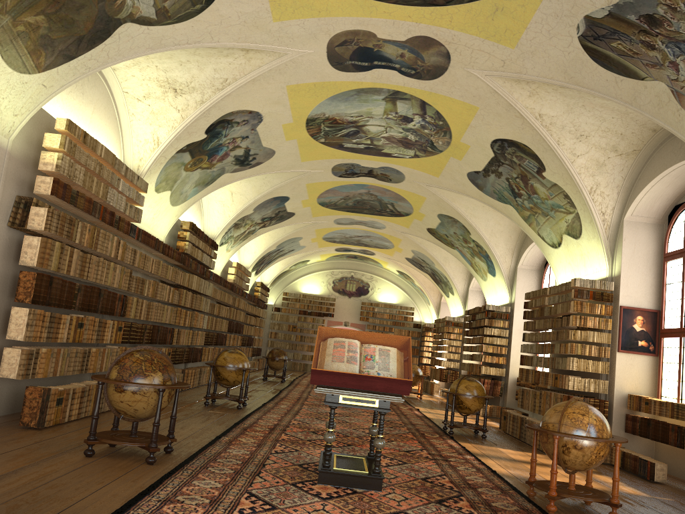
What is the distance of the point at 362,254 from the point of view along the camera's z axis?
1422 inches

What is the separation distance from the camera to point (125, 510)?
5431 millimetres

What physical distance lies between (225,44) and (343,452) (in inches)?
292

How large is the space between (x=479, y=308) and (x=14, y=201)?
54.2 feet

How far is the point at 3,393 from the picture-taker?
9571mm

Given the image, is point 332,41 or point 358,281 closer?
point 332,41

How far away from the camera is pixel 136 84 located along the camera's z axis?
12.2 meters

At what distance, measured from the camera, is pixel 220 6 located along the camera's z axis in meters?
9.58

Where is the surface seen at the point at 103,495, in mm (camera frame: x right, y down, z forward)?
(-2374, 2249, 5887)

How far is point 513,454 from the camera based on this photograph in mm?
12026

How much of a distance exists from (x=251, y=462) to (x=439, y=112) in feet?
30.0

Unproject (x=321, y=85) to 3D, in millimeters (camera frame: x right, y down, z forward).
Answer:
(-465, -4044, 13076)

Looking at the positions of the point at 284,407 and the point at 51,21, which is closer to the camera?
the point at 51,21

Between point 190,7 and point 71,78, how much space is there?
2165 mm

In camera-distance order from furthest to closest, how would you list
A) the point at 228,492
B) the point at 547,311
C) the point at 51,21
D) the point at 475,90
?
the point at 547,311 → the point at 475,90 → the point at 51,21 → the point at 228,492

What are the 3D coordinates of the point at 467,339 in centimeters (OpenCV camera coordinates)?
(490, 278, 2330)

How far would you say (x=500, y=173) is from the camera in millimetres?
15473

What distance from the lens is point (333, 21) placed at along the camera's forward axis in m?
10.5

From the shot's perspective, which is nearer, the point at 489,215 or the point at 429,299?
the point at 489,215

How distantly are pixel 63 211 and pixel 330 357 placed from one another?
21.0 ft

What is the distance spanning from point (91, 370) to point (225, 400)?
496 cm

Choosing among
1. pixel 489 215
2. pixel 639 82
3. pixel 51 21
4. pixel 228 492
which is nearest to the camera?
pixel 228 492

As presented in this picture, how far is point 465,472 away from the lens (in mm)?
9320
